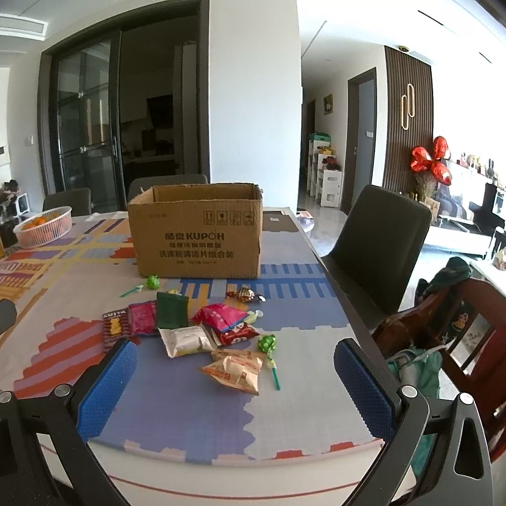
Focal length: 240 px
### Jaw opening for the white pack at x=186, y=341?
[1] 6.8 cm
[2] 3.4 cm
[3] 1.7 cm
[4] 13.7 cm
[2] 3.4 cm

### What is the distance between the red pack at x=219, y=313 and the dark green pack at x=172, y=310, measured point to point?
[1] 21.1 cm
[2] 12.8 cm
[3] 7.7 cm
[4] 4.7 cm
[3] 7.7 cm

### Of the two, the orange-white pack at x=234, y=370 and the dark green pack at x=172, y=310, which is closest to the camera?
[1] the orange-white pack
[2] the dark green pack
[1] the orange-white pack

